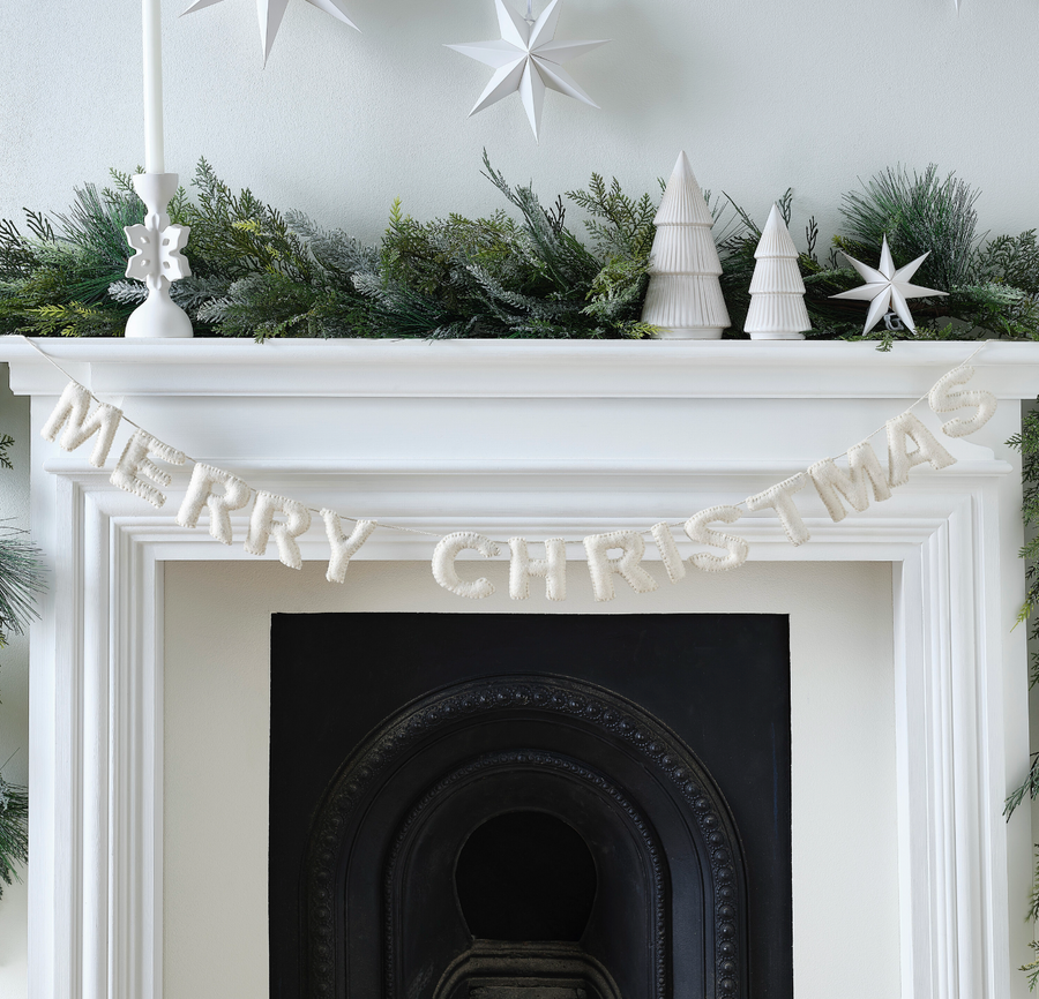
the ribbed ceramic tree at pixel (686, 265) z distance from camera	1.7 m
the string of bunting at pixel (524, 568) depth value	1.7 m
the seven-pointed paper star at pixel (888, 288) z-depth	1.7 m
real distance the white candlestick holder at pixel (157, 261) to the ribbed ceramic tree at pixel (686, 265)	0.6 m
